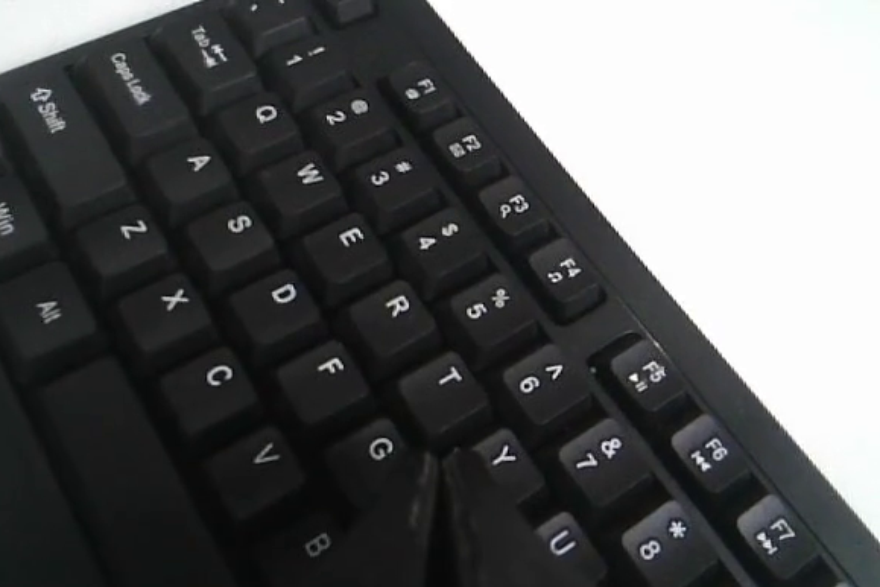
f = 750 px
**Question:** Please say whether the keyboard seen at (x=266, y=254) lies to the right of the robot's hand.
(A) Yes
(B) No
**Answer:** (B) No

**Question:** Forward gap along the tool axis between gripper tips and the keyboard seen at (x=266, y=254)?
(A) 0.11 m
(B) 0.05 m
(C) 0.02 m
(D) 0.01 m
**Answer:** (B) 0.05 m

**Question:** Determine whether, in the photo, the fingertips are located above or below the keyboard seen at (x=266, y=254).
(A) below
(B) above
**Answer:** (A) below

